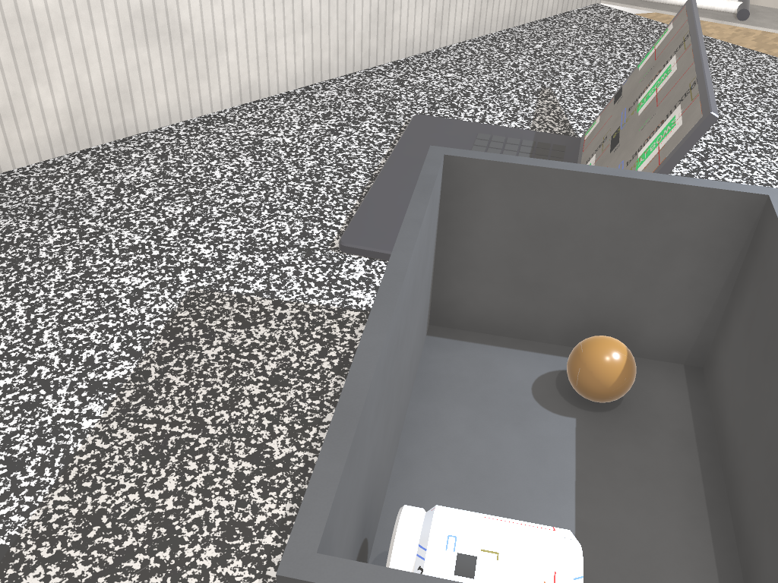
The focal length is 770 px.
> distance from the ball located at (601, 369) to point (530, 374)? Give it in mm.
roughly 71 millimeters
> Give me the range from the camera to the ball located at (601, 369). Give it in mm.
roughly 578 millimeters
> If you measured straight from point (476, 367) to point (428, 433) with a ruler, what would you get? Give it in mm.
roughly 87 millimeters
